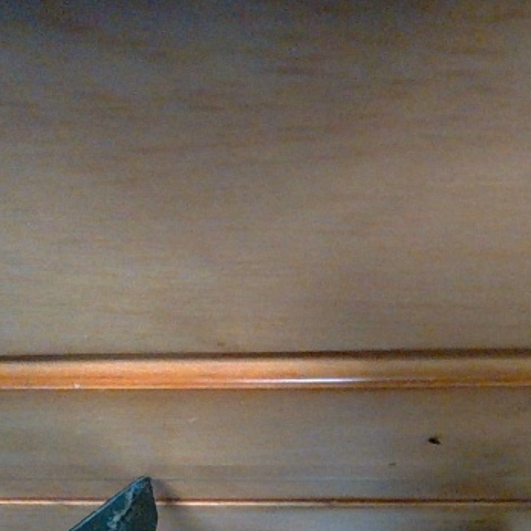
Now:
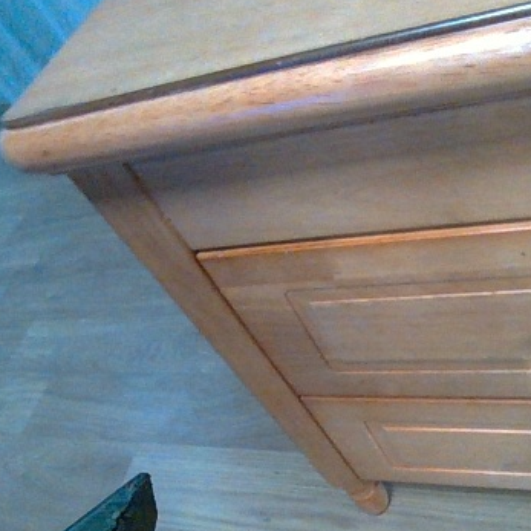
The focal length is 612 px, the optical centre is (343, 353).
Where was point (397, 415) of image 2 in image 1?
out of view
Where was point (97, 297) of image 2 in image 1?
out of view
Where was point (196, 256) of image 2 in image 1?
out of view
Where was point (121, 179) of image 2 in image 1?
out of view
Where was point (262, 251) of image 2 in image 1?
out of view
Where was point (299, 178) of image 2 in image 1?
out of view
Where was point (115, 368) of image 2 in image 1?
out of view
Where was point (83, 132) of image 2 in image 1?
out of view
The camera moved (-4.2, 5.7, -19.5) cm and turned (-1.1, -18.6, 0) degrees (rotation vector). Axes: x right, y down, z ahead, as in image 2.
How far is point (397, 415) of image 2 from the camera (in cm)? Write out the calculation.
Same point in image 1: out of view, so can't triangulate
Depth ≈ 43.6 cm
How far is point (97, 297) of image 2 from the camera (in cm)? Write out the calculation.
Same point in image 1: out of view, so can't triangulate
Depth ≈ 105.2 cm
